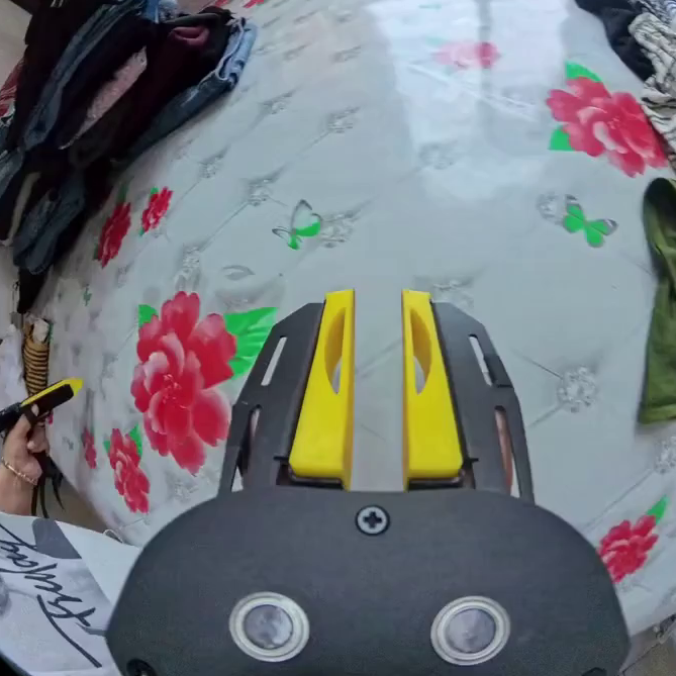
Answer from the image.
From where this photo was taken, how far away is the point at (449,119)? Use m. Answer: 0.179 m
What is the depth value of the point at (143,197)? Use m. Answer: 0.348 m
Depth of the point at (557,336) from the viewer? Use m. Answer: 0.147 m
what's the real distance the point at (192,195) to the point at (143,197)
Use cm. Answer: 14.6 cm
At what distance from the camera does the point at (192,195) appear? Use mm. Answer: 291 mm
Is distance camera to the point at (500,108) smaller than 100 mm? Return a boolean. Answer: False
